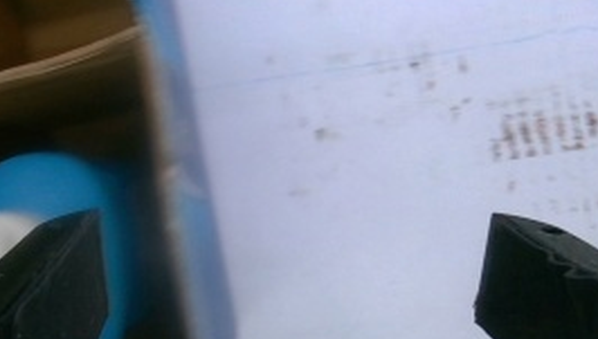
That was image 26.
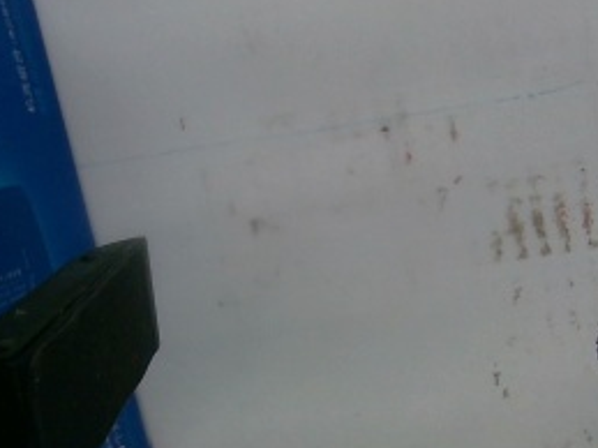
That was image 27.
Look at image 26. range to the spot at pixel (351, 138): 32.9 cm.
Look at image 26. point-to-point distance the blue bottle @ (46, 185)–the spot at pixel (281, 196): 18.4 cm.
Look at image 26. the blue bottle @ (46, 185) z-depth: 15.4 cm.
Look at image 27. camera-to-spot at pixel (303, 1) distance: 22.6 cm.
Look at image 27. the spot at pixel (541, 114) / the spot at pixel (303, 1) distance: 12.2 cm.
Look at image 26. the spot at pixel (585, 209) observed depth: 34.8 cm.
